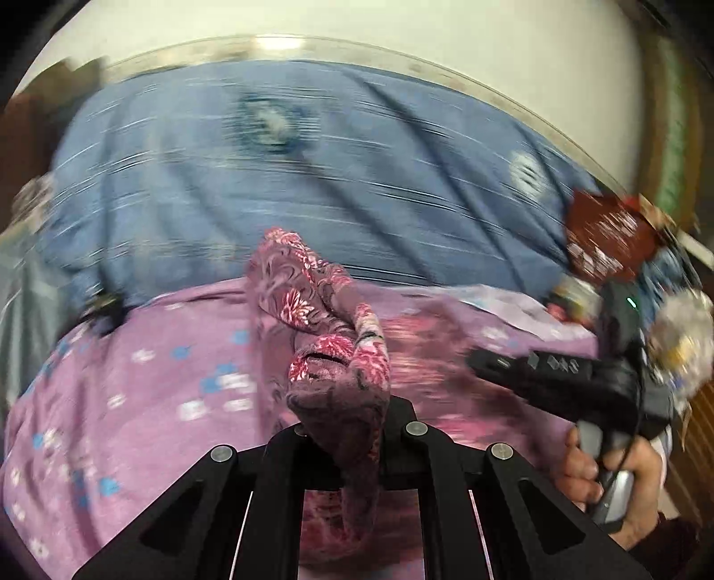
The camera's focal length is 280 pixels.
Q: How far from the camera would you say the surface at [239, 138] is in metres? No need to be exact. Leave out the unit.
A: 0.34
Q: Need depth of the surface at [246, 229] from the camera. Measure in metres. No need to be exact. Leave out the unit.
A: 0.37
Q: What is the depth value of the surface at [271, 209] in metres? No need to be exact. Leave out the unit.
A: 0.38
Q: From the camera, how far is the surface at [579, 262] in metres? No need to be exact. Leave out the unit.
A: 0.52
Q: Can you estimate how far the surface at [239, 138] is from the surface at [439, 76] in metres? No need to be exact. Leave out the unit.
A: 0.60
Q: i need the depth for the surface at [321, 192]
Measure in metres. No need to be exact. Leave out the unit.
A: 0.40
